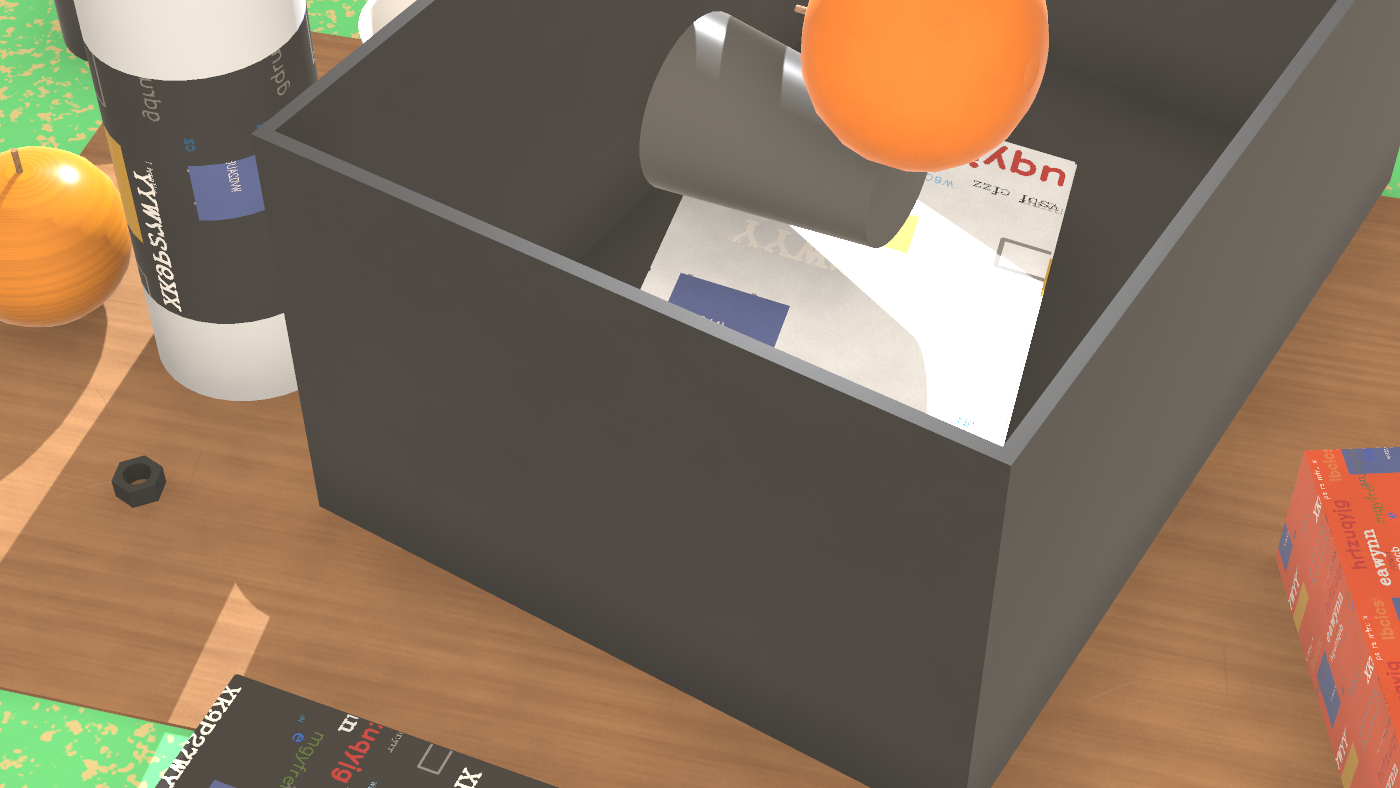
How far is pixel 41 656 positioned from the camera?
766 mm

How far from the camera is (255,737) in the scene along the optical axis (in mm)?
720

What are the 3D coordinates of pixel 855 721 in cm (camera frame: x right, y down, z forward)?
(4.9, 10.2, 70.8)

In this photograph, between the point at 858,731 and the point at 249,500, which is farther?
the point at 249,500

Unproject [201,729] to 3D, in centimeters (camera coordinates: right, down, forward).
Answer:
(-15.9, 10.7, 72.2)

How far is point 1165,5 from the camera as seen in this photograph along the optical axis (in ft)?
3.091

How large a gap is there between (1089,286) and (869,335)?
0.423ft

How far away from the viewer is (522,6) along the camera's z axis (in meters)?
0.791

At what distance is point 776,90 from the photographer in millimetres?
788

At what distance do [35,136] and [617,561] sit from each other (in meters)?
0.388

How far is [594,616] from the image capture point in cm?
75.6

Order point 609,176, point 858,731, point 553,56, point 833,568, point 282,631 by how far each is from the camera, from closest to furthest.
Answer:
point 833,568, point 858,731, point 282,631, point 553,56, point 609,176

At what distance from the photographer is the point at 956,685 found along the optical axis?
667mm

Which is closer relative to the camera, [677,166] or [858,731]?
[858,731]

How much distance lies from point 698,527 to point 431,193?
17.4 centimetres

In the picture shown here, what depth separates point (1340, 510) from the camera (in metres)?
0.735

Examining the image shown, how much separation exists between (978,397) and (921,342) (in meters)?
0.031
